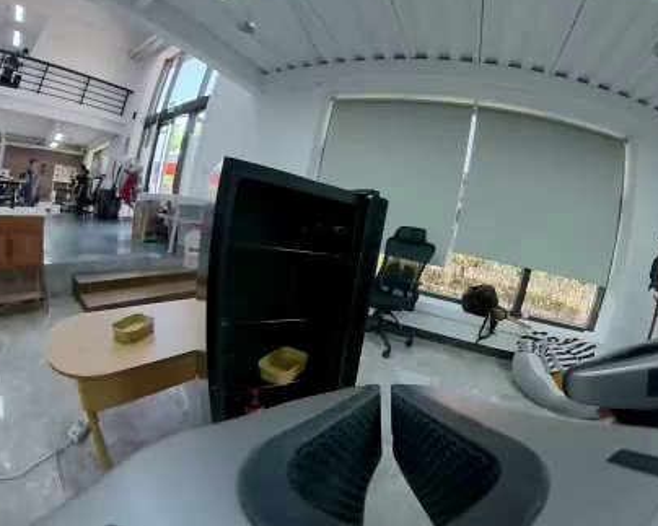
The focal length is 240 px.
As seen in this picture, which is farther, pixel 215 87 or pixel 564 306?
pixel 215 87

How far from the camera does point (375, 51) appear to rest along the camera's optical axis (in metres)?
2.064

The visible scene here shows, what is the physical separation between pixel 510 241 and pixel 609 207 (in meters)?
1.191

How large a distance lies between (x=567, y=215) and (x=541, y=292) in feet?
2.718

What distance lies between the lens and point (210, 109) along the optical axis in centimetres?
317.8

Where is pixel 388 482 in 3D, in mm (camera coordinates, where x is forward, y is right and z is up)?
(717, 174, -826)

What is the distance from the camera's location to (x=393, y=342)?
6.846ft

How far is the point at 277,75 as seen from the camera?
2.796 meters

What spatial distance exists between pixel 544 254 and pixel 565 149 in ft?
3.731

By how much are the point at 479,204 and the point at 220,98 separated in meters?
3.639

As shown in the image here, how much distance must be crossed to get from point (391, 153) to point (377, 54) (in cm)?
111.2

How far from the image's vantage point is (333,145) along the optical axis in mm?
2672

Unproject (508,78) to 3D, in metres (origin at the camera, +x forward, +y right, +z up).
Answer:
(1.646, 1.643, 1.862)

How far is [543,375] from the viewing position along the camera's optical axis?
3.847ft

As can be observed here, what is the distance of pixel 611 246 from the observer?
1423 mm

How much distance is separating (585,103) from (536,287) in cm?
202.5

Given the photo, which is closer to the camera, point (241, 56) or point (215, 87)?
point (241, 56)

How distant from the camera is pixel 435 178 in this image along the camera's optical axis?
7.200ft

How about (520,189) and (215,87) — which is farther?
(215,87)

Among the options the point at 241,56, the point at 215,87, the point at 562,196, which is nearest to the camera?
the point at 562,196

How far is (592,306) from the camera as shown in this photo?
1615 millimetres

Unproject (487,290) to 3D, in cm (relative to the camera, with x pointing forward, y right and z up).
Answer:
(195.7, 145.8, -26.4)

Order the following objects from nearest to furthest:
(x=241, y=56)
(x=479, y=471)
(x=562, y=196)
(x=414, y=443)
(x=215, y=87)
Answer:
(x=479, y=471)
(x=414, y=443)
(x=562, y=196)
(x=241, y=56)
(x=215, y=87)
